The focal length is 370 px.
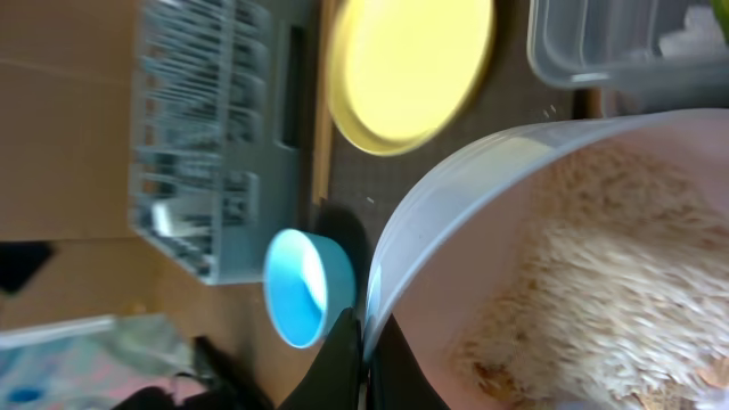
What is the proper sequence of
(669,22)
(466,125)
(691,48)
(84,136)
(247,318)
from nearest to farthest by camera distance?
(691,48) → (669,22) → (466,125) → (247,318) → (84,136)

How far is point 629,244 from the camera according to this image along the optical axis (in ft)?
0.406

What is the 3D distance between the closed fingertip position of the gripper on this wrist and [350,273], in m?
0.275

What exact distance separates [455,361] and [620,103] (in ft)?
0.566

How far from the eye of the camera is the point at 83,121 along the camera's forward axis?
0.850 metres

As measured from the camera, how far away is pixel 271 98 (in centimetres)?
43.3

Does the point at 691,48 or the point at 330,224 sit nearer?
the point at 691,48

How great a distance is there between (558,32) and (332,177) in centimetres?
28.5

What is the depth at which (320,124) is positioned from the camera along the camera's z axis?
424 millimetres

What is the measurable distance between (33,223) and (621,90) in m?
1.071

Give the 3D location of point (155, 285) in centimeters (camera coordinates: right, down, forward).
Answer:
(-55.6, 22.1, 99.2)

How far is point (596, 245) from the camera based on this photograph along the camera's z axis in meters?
0.128

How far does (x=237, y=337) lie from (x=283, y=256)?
26.4 centimetres

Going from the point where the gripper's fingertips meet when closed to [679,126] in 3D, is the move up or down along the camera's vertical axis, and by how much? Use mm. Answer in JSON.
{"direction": "up", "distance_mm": 55}

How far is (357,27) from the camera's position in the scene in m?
0.369

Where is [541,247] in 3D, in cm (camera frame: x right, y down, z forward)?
(6.6, 1.6, 13.4)

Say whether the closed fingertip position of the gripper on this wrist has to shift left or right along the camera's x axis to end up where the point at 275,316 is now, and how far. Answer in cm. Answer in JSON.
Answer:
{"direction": "left", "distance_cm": 9.6}

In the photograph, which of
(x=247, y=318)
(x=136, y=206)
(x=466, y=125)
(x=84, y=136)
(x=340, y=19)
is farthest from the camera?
(x=84, y=136)

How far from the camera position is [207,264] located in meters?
0.480

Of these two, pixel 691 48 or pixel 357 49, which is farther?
pixel 357 49

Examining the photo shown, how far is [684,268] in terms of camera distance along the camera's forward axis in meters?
0.120

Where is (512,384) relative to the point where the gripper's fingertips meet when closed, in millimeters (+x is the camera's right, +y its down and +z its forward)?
(56, 32, 42)

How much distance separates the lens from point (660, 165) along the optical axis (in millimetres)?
108

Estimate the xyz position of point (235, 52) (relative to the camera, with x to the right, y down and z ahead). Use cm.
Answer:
(-13.9, -16.6, 40.5)

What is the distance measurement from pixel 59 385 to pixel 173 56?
0.838 m

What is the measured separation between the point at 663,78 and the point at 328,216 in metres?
0.306

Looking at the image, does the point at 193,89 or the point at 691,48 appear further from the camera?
the point at 193,89
